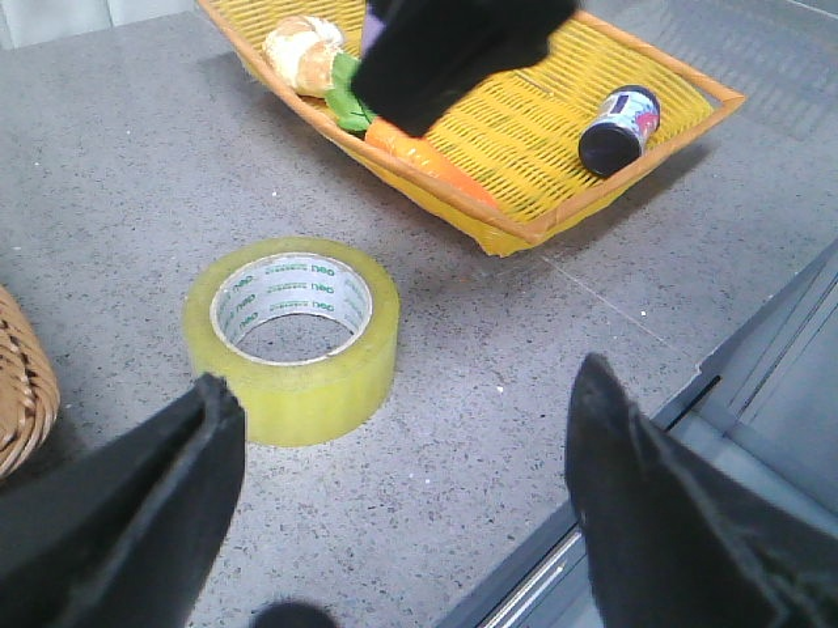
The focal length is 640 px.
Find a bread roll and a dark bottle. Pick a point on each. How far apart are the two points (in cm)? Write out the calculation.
Bread roll: pixel (305, 52), depth ≈ 52.1 cm
Dark bottle: pixel (619, 128), depth ≈ 47.8 cm
Offset across the image ≈ 25.1 cm
Depth offset = 52.1 - 47.8 = 4.3 cm
Total distance = √(offset across the image² + depth offset²) = √(25.1² + 4.3²) = 25.5 cm
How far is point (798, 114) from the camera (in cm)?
63.3
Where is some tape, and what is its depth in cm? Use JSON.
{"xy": [293, 336], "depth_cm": 38.5}
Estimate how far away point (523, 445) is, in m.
0.340
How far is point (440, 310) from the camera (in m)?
0.406
